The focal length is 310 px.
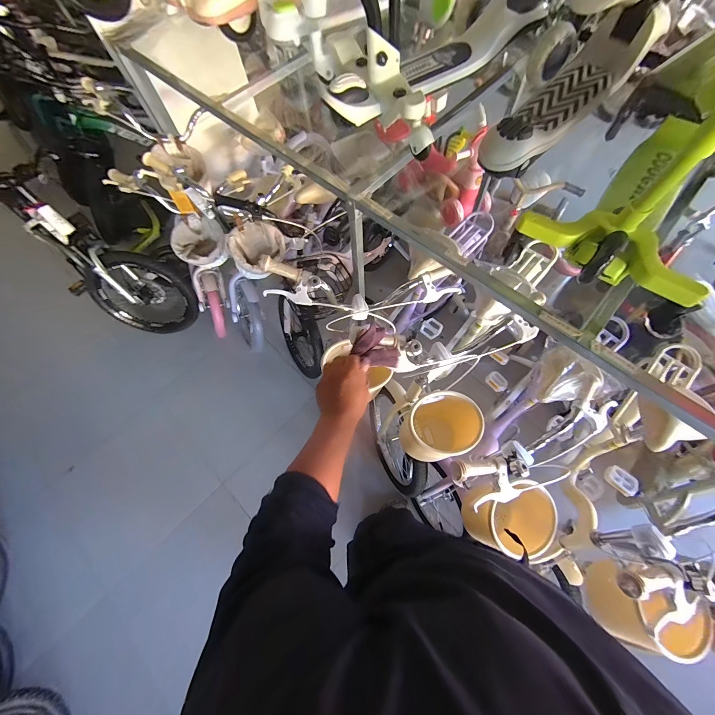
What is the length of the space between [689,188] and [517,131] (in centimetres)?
43.1

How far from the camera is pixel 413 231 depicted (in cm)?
64.8

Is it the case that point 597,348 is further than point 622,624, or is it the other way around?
point 622,624

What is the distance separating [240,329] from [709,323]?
206.0 cm

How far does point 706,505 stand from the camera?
94.5 centimetres

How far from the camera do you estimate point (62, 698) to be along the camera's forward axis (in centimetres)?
113.1

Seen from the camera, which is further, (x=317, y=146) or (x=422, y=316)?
(x=317, y=146)

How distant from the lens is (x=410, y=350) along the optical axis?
0.625m

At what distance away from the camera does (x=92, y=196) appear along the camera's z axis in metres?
1.816

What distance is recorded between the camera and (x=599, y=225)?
0.506 metres

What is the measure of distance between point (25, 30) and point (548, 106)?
2.688m

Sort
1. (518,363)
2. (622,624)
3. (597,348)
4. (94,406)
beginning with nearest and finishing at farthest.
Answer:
(597,348), (622,624), (518,363), (94,406)

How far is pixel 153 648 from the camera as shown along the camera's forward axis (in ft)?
4.682

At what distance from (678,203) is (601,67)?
0.361 m

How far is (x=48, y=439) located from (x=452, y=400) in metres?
1.883

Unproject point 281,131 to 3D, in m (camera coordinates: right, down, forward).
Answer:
(-0.375, -1.113, 1.510)

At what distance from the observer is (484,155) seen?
645 millimetres

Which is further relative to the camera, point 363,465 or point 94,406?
point 94,406

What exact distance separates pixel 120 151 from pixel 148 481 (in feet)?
6.367

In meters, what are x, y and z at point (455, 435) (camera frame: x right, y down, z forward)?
(0.303, 0.239, 0.943)

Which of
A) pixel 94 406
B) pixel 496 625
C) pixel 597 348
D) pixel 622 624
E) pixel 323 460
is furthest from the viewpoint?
pixel 94 406

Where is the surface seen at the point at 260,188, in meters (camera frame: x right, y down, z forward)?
(-0.490, -0.856, 1.550)

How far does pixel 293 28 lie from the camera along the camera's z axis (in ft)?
2.755
